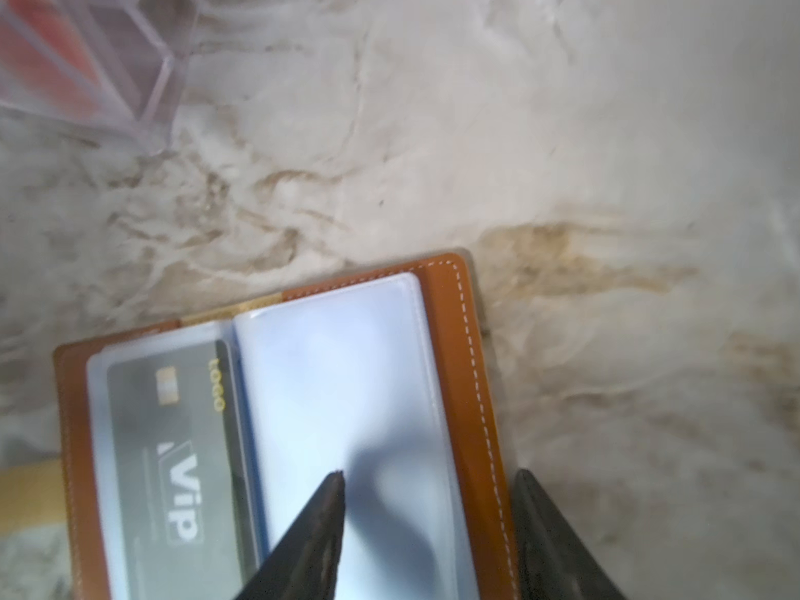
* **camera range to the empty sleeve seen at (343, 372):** 10.2 cm
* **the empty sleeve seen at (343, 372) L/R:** left
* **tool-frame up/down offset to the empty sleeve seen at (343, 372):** up by 2.2 cm
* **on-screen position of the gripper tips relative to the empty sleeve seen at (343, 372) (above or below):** below
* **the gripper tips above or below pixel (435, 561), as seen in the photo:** above
